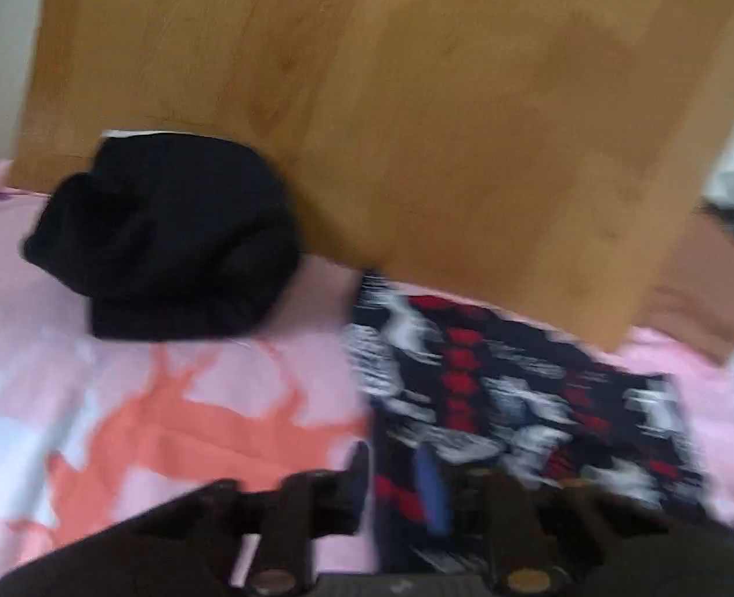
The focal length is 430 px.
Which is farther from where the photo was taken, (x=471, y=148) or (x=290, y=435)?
(x=471, y=148)

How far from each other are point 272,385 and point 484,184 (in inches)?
10.92

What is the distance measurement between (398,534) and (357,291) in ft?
0.649

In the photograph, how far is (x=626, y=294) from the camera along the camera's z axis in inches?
17.94

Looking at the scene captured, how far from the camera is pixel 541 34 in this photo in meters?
0.314

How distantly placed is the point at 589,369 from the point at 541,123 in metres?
0.249

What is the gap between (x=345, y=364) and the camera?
0.998 feet

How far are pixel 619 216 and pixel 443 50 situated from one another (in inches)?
10.20

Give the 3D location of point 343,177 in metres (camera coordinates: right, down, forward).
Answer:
(-0.023, -0.115, 0.397)

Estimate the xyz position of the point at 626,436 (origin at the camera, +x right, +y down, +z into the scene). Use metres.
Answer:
(0.223, 0.114, 0.306)

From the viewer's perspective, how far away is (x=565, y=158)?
1.252ft

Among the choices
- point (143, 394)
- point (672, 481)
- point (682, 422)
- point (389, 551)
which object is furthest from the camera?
point (682, 422)

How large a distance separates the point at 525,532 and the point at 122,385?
23.2 centimetres

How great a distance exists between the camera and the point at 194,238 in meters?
0.239

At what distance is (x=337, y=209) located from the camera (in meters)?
0.414

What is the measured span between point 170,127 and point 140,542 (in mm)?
391

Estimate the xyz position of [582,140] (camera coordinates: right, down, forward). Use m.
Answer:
(0.209, -0.164, 0.369)

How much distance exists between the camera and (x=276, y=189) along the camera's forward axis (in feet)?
1.009

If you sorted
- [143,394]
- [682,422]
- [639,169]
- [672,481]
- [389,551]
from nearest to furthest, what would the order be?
[389,551], [143,394], [672,481], [682,422], [639,169]

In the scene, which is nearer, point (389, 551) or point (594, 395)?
point (389, 551)

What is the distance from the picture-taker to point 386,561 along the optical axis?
0.179m

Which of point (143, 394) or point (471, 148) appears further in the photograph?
point (471, 148)

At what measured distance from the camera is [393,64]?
33.7 cm
